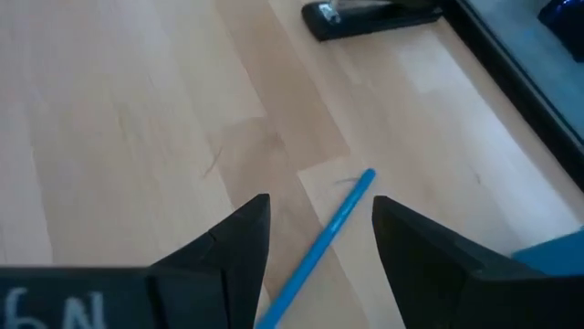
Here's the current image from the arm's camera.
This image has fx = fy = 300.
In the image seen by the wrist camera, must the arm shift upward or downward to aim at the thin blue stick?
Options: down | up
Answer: down
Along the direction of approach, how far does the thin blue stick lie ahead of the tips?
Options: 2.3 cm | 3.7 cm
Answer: 2.3 cm
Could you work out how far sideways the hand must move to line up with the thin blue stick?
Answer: 1.9 cm to the left
